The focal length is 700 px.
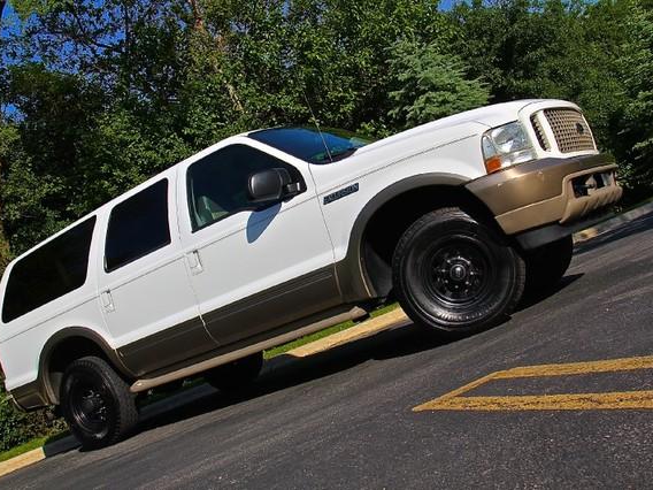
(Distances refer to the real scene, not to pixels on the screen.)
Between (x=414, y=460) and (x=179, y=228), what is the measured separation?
3.50 m

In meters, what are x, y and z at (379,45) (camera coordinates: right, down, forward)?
(1.48, -5.53, 19.39)

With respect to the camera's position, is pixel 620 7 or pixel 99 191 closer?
pixel 99 191

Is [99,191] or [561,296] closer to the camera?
[561,296]

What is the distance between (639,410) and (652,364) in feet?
1.77

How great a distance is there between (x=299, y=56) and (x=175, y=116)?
3.54 metres

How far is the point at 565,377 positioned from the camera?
3.49 m

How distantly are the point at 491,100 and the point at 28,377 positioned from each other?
73.2 ft

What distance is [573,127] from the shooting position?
5.53 metres

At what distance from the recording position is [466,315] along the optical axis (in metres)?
5.08

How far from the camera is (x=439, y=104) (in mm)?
17832

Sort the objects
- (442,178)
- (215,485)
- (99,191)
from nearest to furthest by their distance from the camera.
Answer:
1. (215,485)
2. (442,178)
3. (99,191)

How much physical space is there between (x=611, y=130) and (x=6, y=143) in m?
20.1

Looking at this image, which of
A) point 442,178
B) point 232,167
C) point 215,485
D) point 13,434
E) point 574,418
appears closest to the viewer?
point 574,418

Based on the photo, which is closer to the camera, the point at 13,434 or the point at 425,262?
the point at 425,262

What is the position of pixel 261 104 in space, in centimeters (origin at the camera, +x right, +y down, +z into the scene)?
(-156, -338, 1676)

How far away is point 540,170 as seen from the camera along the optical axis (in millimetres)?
4760

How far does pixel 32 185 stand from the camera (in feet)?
51.3

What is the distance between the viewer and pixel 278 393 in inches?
248

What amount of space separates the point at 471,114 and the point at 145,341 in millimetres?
3372

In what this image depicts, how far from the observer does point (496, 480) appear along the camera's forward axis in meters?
2.58

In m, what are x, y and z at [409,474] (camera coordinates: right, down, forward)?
(0.35, 0.96, 2.93)

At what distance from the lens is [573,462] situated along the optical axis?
2531 millimetres
